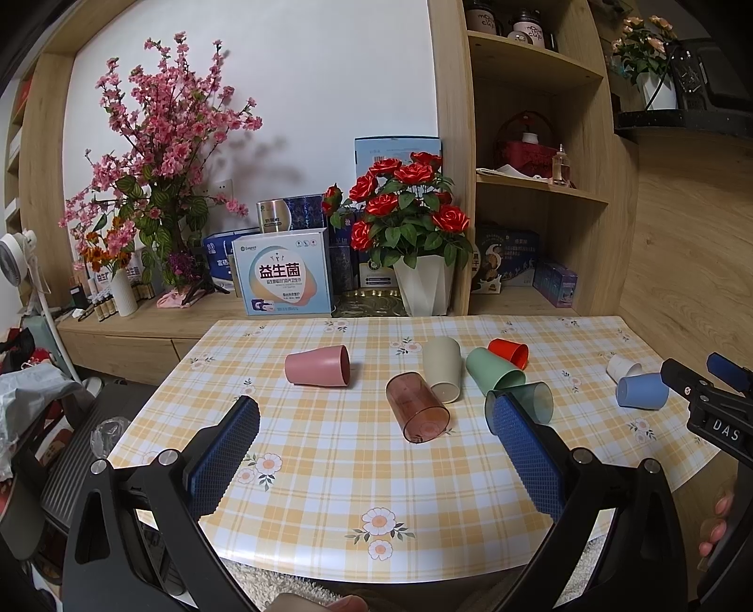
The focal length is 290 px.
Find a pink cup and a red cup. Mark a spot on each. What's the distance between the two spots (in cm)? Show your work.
Pink cup: pixel (318, 366), depth ≈ 47.3 cm
Red cup: pixel (509, 352), depth ≈ 48.1 cm
Difference in the image plane ≈ 33.9 cm
Depth difference = 48.1 - 47.3 = 0.8 cm
Total distance = √(difference in the image plane² + depth difference²) = √(33.9² + 0.8²) = 33.9 cm
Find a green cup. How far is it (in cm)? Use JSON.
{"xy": [492, 370], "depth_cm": 43.2}
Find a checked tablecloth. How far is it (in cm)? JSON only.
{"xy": [330, 452], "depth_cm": 37.4}
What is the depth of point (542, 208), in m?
0.894
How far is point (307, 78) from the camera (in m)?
0.754
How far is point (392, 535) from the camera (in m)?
0.258
